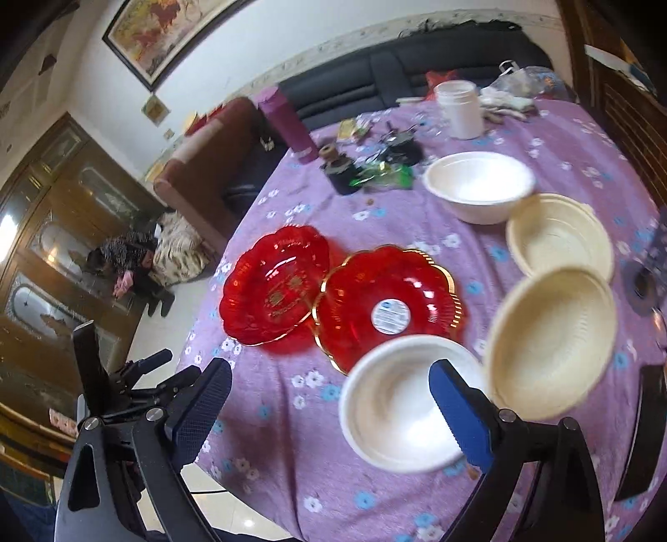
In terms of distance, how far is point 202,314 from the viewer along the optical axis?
47.1 cm

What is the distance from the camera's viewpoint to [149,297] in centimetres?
239.9

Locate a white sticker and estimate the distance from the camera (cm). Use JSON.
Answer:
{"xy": [388, 309], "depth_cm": 30.9}

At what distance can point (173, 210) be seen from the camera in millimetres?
2354

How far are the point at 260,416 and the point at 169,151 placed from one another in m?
2.86

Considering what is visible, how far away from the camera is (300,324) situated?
360 mm

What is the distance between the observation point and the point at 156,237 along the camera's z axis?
2088 mm

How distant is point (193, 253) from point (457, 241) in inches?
74.13

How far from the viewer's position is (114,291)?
1776 millimetres

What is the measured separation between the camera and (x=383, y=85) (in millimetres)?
1042

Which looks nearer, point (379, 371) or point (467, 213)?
point (379, 371)

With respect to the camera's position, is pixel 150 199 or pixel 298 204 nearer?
pixel 298 204

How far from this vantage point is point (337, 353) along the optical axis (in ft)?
0.97

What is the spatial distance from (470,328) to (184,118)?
8.469ft

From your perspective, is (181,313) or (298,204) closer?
(298,204)

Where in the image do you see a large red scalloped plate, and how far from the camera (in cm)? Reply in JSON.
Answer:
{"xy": [273, 286], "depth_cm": 41.9}

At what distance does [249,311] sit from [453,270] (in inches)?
12.32

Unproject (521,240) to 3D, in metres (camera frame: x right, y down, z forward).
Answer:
(0.235, -0.058, 0.246)

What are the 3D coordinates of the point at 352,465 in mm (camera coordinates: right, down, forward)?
(26, 199, 236)
